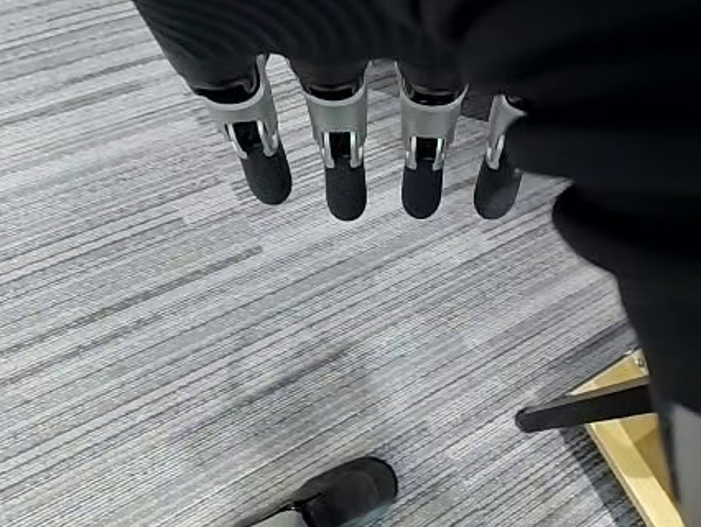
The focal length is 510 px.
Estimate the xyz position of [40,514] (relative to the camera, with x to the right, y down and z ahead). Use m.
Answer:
(-0.303, 0.246, 0.502)

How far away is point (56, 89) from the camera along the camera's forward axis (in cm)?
69.1

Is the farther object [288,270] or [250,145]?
[288,270]

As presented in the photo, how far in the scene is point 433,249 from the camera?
67.5 centimetres

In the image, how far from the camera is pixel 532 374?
24.49 inches

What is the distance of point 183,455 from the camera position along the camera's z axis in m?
0.537

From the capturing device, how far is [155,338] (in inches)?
22.90

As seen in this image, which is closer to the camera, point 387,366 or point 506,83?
point 506,83

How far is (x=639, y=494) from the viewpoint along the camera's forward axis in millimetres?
464

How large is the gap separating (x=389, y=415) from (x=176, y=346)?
25.2 centimetres

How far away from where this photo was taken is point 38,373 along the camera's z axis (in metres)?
0.553

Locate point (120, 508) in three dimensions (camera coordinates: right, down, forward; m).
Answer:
(-0.230, 0.246, 0.511)

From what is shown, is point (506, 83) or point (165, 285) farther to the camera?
point (165, 285)

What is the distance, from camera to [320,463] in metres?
0.550

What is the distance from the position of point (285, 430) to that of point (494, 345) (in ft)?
0.904

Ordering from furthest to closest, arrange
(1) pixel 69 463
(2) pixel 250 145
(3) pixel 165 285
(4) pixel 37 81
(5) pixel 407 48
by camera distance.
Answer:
(4) pixel 37 81 > (3) pixel 165 285 > (1) pixel 69 463 > (2) pixel 250 145 > (5) pixel 407 48

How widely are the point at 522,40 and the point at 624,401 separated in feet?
1.334

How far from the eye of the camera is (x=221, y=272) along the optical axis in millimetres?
622

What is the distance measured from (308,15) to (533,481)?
61.1cm

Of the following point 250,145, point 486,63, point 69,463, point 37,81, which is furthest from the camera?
point 37,81

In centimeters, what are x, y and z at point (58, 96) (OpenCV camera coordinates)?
(-36.3, -20.6, 68.7)

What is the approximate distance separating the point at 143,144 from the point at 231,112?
59.1cm

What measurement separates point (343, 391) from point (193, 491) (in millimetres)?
188
